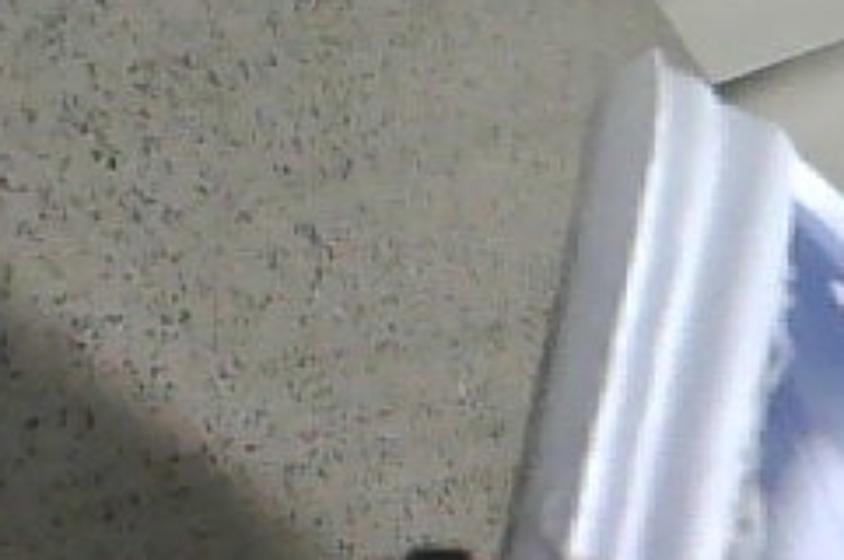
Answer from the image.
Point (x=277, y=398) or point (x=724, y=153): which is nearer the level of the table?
point (x=277, y=398)

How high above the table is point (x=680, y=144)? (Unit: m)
about 0.161 metres

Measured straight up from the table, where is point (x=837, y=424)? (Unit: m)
about 0.155 metres

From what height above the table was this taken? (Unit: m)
about 0.189 metres

